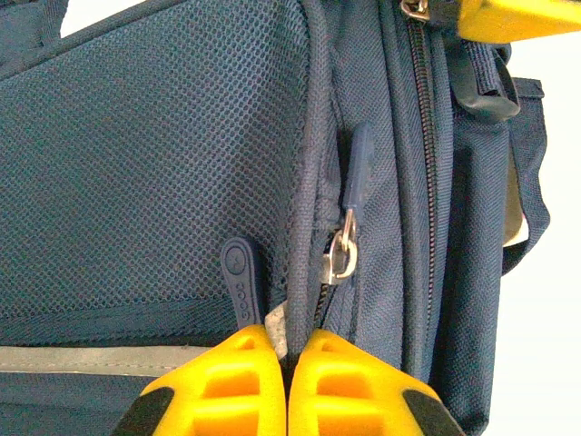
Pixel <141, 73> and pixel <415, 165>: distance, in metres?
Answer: 0.104m.
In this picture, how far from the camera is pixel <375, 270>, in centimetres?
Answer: 11.4cm.
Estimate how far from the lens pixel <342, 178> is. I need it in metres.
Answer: 0.104m.
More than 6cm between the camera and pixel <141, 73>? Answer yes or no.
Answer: Yes.
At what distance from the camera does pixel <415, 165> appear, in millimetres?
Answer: 124mm.
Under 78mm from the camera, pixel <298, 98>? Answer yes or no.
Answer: No.
